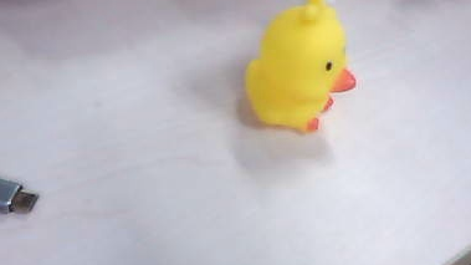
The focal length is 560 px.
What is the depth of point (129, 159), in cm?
22.9
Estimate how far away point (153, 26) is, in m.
0.290
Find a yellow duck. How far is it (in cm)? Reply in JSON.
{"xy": [300, 66], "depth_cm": 21.6}
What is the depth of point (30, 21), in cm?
28.9
